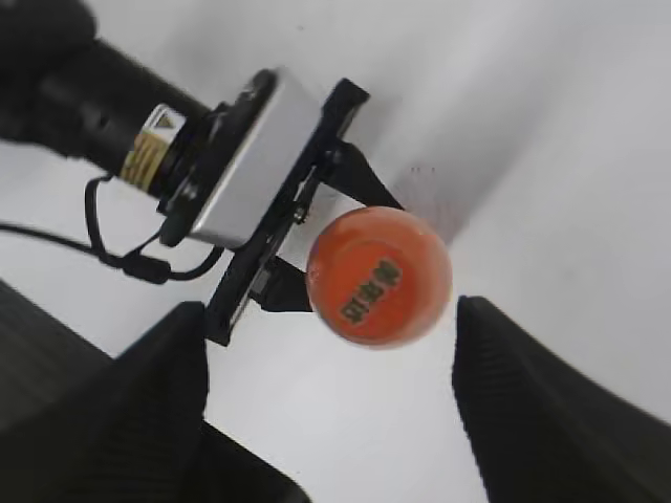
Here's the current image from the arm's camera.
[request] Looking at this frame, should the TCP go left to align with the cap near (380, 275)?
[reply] No
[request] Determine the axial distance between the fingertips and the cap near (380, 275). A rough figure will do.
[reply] 3 cm.
